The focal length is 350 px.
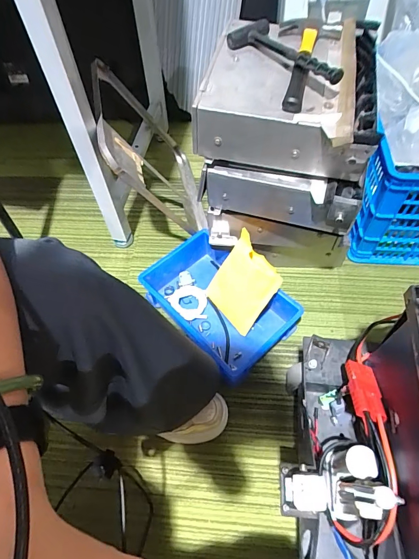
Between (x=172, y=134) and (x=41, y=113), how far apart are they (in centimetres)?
48.6

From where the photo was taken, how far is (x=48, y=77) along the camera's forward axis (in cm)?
53.6

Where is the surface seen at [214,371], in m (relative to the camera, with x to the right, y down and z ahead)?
(0.009, 0.149, 0.561)

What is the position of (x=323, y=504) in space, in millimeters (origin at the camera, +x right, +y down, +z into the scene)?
(137, 271, 420)

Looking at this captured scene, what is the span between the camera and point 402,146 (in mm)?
729

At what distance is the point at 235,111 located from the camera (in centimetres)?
50.1

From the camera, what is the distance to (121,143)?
28.44 inches

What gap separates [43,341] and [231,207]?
17.98 inches

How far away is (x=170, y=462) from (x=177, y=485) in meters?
0.039

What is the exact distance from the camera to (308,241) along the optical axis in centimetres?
71.8

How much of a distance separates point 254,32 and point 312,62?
160 mm

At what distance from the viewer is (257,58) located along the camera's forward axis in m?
0.578

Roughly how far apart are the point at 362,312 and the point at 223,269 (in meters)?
0.323

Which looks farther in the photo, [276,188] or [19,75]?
[19,75]

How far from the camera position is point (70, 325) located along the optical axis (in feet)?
0.918

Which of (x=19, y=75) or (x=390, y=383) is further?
(x=19, y=75)

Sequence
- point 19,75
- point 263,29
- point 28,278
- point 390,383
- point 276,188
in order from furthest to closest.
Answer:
point 19,75 > point 263,29 > point 276,188 > point 390,383 > point 28,278

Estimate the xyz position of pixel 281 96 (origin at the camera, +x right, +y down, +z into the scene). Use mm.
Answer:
(105, -266, 507)

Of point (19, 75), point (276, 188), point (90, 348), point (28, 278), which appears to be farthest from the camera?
point (19, 75)

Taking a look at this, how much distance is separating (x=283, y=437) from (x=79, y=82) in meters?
0.729

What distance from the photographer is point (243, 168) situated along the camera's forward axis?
58.7cm

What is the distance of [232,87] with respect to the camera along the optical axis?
538mm

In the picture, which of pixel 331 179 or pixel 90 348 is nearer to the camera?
pixel 90 348
